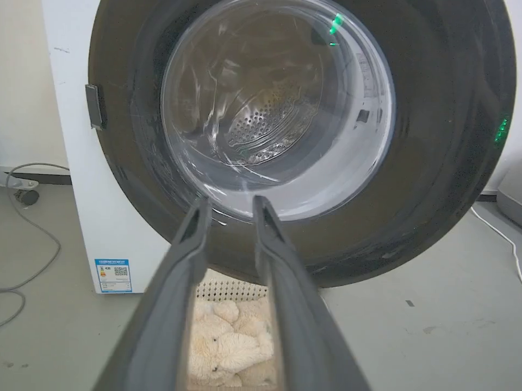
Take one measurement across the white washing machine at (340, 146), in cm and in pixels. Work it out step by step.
Actual size ≈ 56.8 cm
Edges: (66, 146), (502, 146)
Size in pixels = 502 − 66 = 436 px
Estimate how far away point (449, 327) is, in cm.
68.5
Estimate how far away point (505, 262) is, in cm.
93.7
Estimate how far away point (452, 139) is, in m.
0.284
